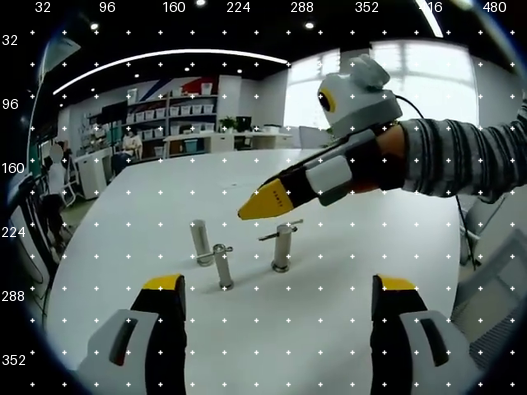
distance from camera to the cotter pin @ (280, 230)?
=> Around 8 inches.
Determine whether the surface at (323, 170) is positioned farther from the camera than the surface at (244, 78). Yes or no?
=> no
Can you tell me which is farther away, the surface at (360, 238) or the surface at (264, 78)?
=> The surface at (264, 78) lies farther out.
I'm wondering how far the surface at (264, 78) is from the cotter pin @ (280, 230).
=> Looks like 238 inches.
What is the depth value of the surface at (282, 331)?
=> It's 6 inches away.
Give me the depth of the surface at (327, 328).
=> Roughly 6 inches.
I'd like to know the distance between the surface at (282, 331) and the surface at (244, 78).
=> Roughly 243 inches in a straight line.
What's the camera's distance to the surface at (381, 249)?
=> The depth is 11 inches.
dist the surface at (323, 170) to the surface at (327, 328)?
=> It's about 6 inches.
